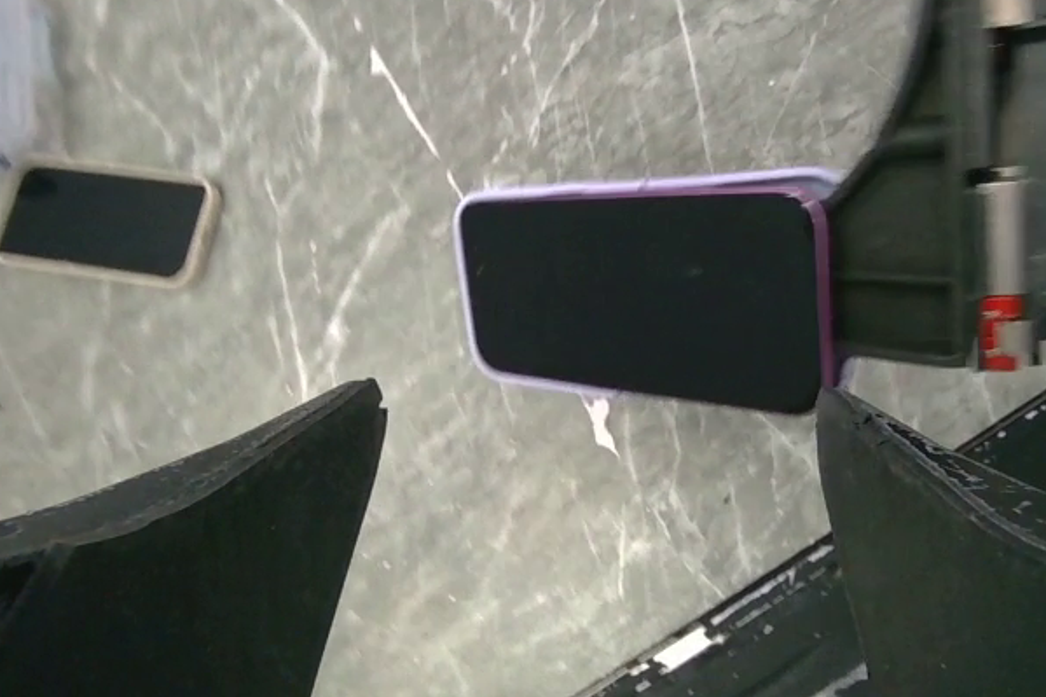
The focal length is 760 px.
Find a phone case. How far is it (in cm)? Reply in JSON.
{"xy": [56, 266], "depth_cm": 49.9}
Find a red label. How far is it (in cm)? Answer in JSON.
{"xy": [1003, 304], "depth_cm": 18.9}
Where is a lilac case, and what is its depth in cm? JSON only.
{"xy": [807, 182], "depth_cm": 23.5}
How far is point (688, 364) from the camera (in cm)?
24.8
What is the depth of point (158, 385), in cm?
48.2
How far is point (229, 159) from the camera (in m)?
0.516
